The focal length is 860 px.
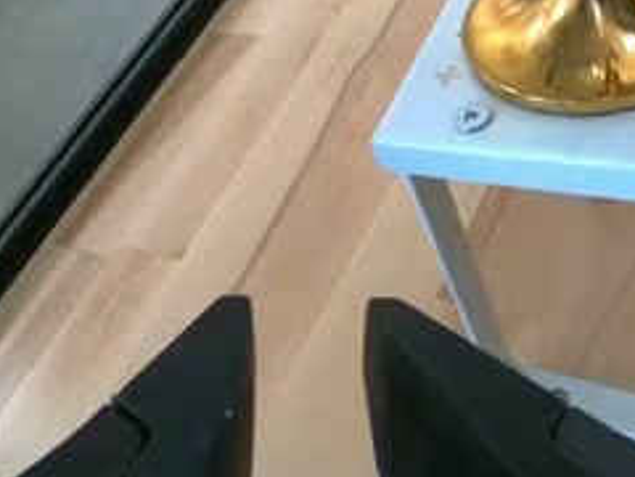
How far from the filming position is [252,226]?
428 millimetres

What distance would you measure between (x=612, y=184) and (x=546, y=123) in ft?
0.07

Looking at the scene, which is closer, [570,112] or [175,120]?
[570,112]

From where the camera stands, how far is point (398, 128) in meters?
0.22

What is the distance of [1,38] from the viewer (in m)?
2.69

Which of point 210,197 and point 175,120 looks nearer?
point 210,197

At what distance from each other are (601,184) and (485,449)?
5.27 inches

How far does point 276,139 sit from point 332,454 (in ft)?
0.62

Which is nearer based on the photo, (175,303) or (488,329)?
(488,329)

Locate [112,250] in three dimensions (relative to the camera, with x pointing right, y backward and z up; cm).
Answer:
(-11.1, -45.6, -0.6)

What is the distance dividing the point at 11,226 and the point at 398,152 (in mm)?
323

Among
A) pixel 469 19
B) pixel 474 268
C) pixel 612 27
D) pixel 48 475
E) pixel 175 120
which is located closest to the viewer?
pixel 48 475

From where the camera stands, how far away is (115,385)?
0.40m

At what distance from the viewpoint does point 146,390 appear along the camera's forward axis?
78 mm

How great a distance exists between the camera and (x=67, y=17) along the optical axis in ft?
8.59

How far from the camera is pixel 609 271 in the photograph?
336 millimetres

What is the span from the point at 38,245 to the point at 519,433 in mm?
445

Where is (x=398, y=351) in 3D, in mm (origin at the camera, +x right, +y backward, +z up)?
(8, -93, -12)

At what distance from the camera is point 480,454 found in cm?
7.3

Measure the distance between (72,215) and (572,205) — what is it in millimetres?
276

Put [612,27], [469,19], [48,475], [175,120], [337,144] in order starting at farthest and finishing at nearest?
[175,120] > [337,144] > [469,19] > [612,27] > [48,475]

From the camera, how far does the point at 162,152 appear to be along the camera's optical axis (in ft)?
1.62

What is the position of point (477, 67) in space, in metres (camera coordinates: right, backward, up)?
(0.039, -0.213, 0.042)
